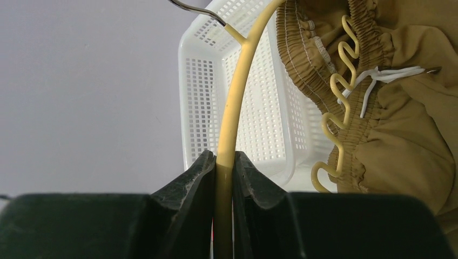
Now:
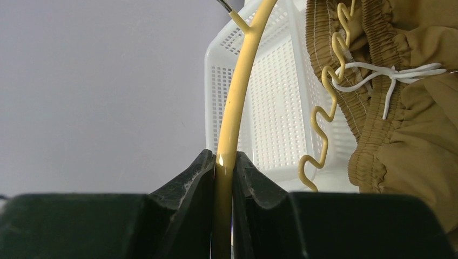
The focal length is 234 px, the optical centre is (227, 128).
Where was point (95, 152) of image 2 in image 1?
[60, 154]
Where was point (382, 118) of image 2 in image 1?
[360, 117]
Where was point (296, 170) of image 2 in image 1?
[275, 164]
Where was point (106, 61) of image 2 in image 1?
[66, 52]
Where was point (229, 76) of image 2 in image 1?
[205, 69]
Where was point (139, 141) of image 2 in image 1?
[110, 140]
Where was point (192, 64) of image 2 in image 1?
[164, 55]
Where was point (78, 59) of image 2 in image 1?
[32, 50]
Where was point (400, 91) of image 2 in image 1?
[378, 90]
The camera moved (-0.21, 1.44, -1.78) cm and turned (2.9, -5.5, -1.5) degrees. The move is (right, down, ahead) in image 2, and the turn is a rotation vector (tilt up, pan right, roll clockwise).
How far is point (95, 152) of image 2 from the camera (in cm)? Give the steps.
In image 1: (60, 154)
Lens distortion: small
Without the rotation = (60, 154) rotated by (-2.9, 5.5, 1.5) degrees = (90, 160)
Disparity in y = 160 − 152 = 8 px, too small to triangulate
Estimated depth ≈ 48.7 cm
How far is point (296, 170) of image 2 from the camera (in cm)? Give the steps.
In image 1: (275, 164)
Lens distortion: small
Without the rotation = (275, 164) rotated by (-2.9, 5.5, 1.5) degrees = (298, 179)
Disparity in y = 179 − 170 = 9 px, too small to triangulate
Estimated depth ≈ 43.7 cm
